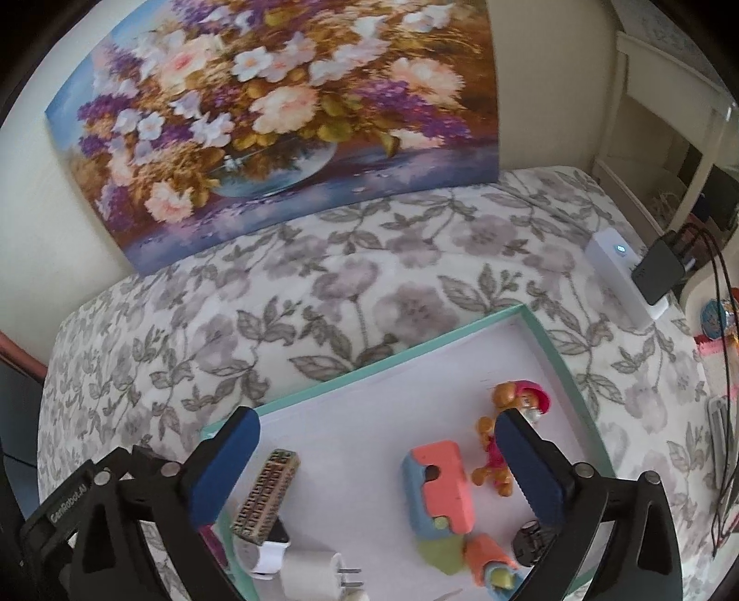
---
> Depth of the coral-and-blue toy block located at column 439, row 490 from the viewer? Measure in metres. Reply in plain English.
Measured from the camera, the coral-and-blue toy block located at column 439, row 490 is 0.16 m away.
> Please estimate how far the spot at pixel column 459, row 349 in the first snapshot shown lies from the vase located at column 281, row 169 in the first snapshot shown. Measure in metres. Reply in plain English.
The estimated distance from the vase located at column 281, row 169 in the first snapshot shown to the spot at pixel column 459, row 349 in the first snapshot shown is 0.28 m.
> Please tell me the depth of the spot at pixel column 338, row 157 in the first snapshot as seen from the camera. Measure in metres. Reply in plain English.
Seen from the camera, the spot at pixel column 338, row 157 in the first snapshot lies at a depth of 0.29 m.
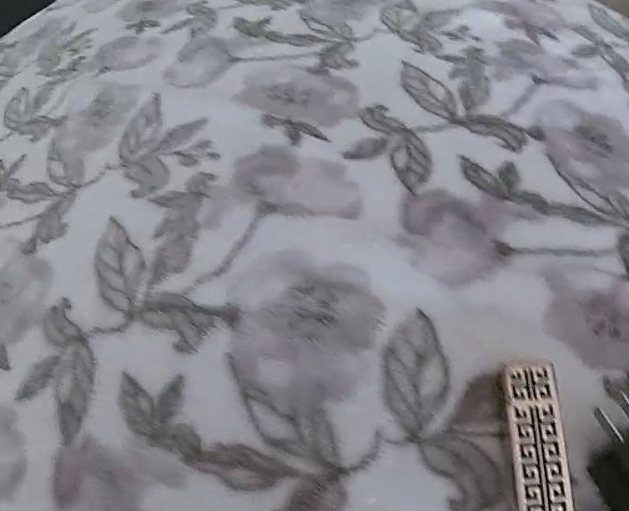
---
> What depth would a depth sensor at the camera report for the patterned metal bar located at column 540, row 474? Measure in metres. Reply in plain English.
The distance from the camera to the patterned metal bar located at column 540, row 474 comes out to 0.15 m.
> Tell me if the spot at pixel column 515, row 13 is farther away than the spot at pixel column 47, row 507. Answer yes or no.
yes
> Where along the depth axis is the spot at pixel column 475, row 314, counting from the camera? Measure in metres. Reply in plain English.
Seen from the camera, the spot at pixel column 475, row 314 lies at a depth of 0.20 m.
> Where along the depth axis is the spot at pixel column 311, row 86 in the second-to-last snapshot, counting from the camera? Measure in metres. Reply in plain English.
From where the picture was taken, the spot at pixel column 311, row 86 in the second-to-last snapshot is about 0.22 m away.
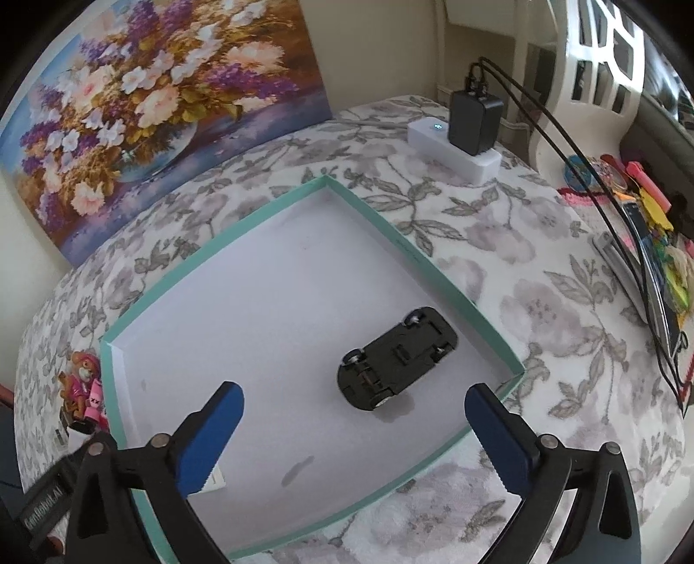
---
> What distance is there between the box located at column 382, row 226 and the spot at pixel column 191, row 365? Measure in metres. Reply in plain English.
The distance from the box located at column 382, row 226 to the spot at pixel column 191, row 365 is 0.20 m.
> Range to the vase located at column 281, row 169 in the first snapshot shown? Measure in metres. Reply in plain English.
Measured from the camera, the vase located at column 281, row 169 in the first snapshot shown is 0.29 m away.
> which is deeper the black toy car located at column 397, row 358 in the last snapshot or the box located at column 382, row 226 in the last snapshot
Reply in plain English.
Checking the black toy car located at column 397, row 358 in the last snapshot against the box located at column 382, row 226 in the last snapshot, the farther from the camera turns out to be the box.
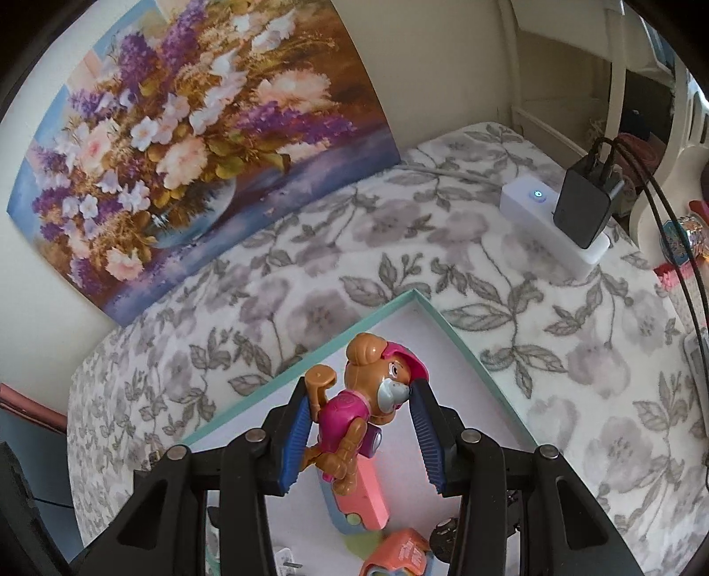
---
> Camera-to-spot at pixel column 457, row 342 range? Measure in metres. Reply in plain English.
The depth of the spot at pixel column 457, row 342 is 0.18 m.
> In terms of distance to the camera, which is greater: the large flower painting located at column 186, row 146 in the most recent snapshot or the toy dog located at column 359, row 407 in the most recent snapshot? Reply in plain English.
Between the large flower painting located at column 186, row 146 in the most recent snapshot and the toy dog located at column 359, row 407 in the most recent snapshot, the one lying at greater depth is the large flower painting.
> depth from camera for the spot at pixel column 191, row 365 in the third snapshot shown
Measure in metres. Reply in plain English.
The spot at pixel column 191, row 365 in the third snapshot shown has a depth from the camera of 0.19 m.
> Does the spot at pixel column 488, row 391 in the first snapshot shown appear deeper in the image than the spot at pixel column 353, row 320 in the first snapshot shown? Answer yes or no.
no
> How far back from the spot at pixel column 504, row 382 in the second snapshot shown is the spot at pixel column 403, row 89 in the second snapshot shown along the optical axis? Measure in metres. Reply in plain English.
Along the optical axis, the spot at pixel column 403, row 89 in the second snapshot shown is offset behind the spot at pixel column 504, row 382 in the second snapshot shown by 0.12 m.
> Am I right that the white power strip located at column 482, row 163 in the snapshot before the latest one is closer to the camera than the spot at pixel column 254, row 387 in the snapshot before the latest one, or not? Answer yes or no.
no
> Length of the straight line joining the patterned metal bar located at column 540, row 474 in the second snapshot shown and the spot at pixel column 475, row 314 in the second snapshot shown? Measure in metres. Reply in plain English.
The spot at pixel column 475, row 314 in the second snapshot shown lies at a distance from the patterned metal bar located at column 540, row 474 in the second snapshot shown of about 0.07 m.
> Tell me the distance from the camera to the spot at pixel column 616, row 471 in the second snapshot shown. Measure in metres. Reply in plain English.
As far as I can tell, the spot at pixel column 616, row 471 in the second snapshot shown is 0.14 m from the camera.
